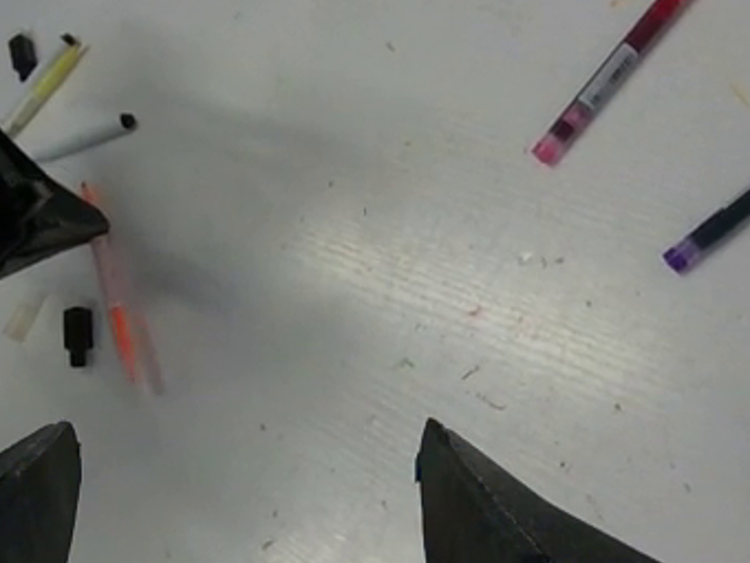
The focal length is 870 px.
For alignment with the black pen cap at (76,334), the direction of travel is left.
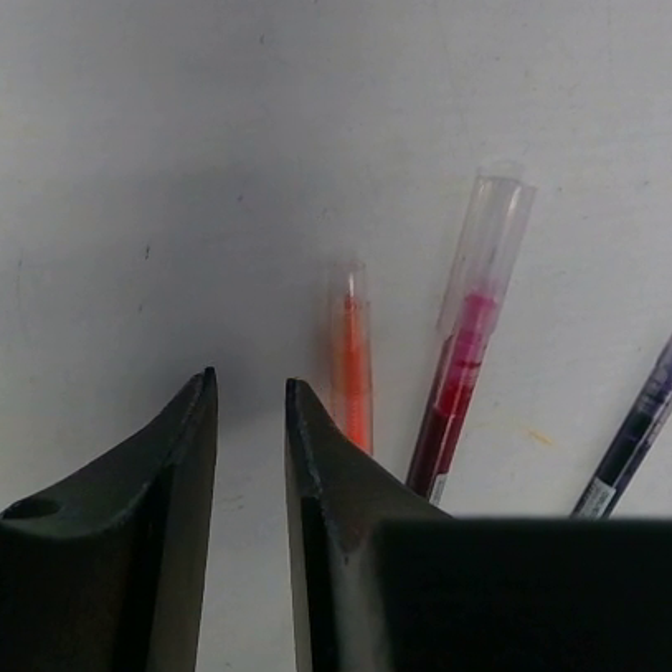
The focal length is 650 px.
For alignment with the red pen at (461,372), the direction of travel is right.
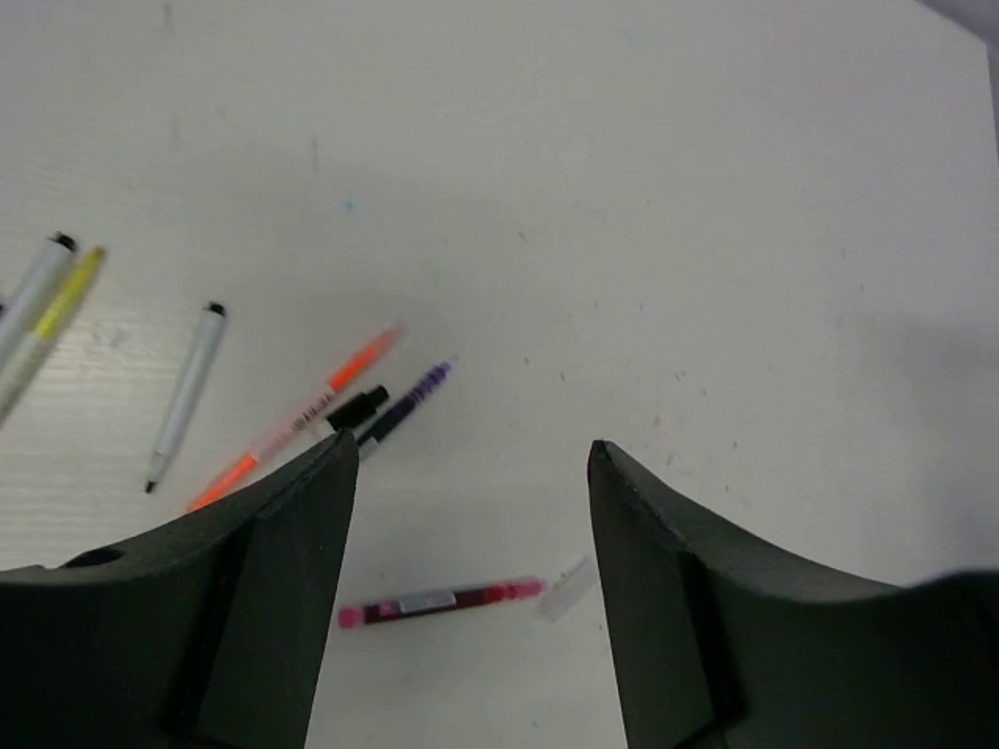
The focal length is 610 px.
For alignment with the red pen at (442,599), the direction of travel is left.
